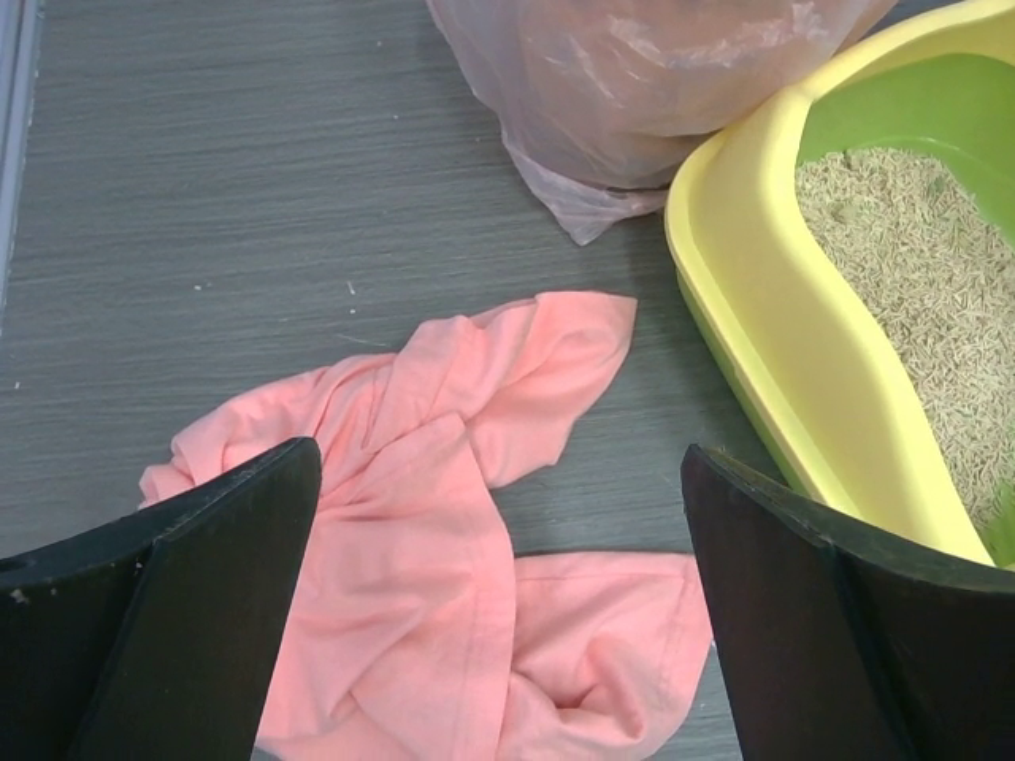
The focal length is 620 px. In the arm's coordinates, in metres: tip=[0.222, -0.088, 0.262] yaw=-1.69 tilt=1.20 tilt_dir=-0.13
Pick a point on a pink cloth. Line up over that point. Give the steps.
Pink cloth: pixel (432, 646)
Going straight down, the gripper lands at: (495, 531)
Offset right in the image ≈ -0.034 m
Offset up in the image ≈ -0.061 m
Image right, in the arm's axes = (cos(yaw), sin(yaw)) = (cos(-1.69), sin(-1.69)) = (-0.119, -0.993)
Image up, in the arm's axes = (-sin(yaw), cos(yaw)) = (0.993, -0.119)
Move = offset right × image right + offset up × image up = -0.034 × (-0.119, -0.993) + (-0.061) × (0.993, -0.119) = (-0.057, 0.041) m
Target = tip + move = (0.222, -0.088) + (-0.057, 0.041) = (0.165, -0.047) m
Distance to move = √((-0.057)² + 0.041²) = 0.070 m
Lined up before the move (within 0.02 m)? 0.070 ≥ 0.02, so no
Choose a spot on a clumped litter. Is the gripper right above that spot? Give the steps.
Clumped litter: pixel (890, 214)
Going straight down, the gripper lands at: (495, 531)
Offset right in the image ≈ 0.281 m
Offset up in the image ≈ 0.224 m
Image right, in the arm's axes = (cos(yaw), sin(yaw)) = (cos(-1.69), sin(-1.69)) = (-0.119, -0.993)
Image up, in the arm's axes = (-sin(yaw), cos(yaw)) = (0.993, -0.119)
Move = offset right × image right + offset up × image up = 0.281 × (-0.119, -0.993) + 0.224 × (0.993, -0.119) = (0.189, -0.306) m
Target = tip + move = (0.222, -0.088) + (0.189, -0.306) = (0.411, -0.394) m
Distance to move = √(0.189² + (-0.306)²) = 0.360 m
Lined up (within 0.02 m)? 0.360 ≥ 0.02, so no
